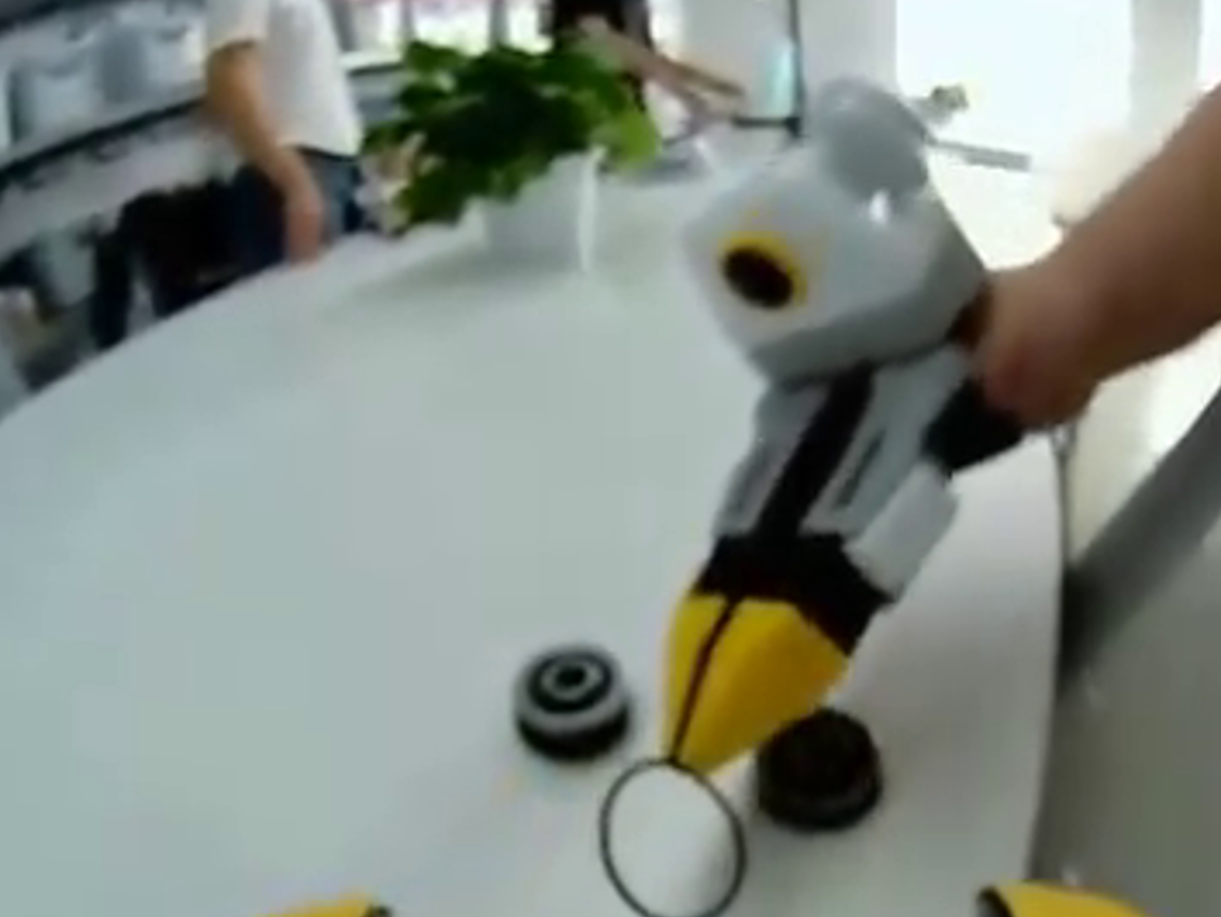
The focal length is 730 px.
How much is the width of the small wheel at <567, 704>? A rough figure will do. about 4 cm
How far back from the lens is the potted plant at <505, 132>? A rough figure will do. about 70 cm
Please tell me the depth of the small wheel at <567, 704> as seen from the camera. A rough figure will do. about 25 cm
